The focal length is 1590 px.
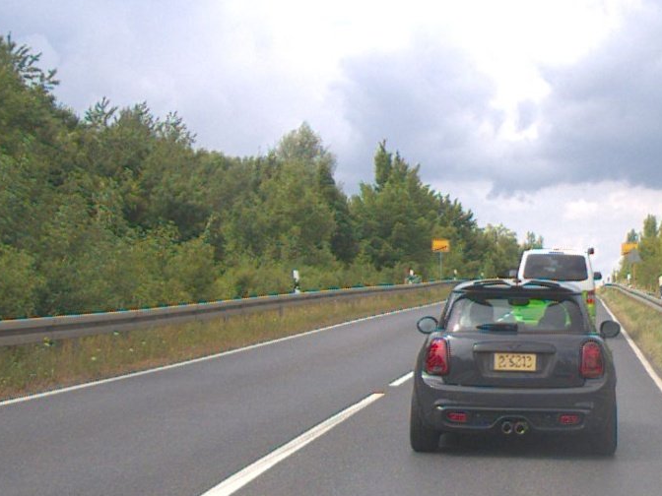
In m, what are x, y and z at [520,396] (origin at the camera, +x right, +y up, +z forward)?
(1.50, -1.13, 12.57)

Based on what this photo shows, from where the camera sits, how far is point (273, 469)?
12.1 meters

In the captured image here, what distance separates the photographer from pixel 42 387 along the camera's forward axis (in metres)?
19.8

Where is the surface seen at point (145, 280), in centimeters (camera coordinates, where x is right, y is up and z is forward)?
(-398, -68, 3526)

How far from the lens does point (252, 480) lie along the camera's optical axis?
1136cm

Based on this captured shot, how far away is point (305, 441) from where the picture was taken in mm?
14091

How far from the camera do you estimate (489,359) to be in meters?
12.6

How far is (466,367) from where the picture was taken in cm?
1265

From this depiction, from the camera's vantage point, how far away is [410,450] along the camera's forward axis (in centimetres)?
1348

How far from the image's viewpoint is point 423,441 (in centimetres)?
1295

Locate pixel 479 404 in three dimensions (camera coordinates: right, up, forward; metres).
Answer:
(1.18, -1.19, 12.60)

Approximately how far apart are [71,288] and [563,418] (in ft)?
52.5

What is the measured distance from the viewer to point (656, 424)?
16.0m
